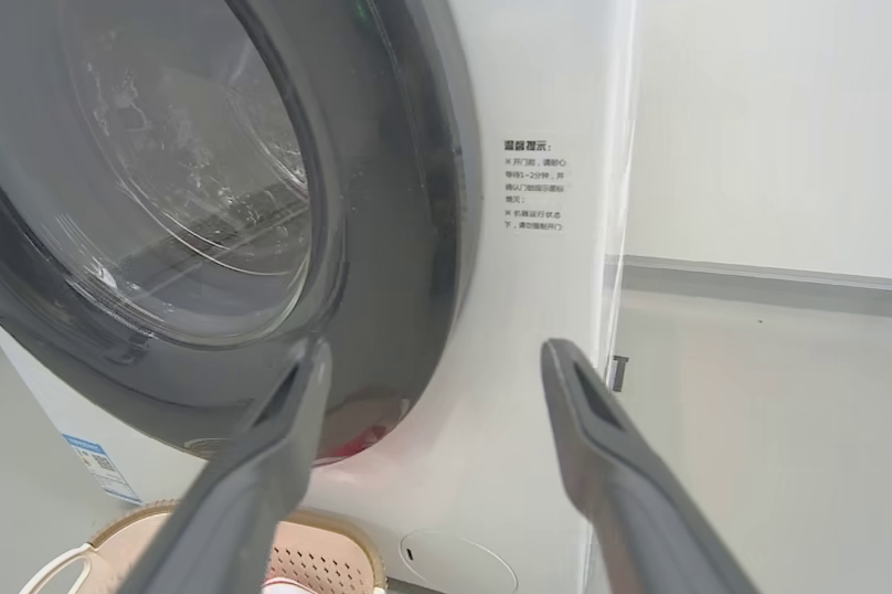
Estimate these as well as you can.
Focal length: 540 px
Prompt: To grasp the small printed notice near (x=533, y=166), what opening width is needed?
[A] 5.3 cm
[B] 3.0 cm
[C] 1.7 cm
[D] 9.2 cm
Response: B

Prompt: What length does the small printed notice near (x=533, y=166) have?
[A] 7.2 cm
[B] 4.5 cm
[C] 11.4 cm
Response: B

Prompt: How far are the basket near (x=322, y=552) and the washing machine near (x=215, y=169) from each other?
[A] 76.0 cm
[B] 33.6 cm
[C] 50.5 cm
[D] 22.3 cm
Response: B

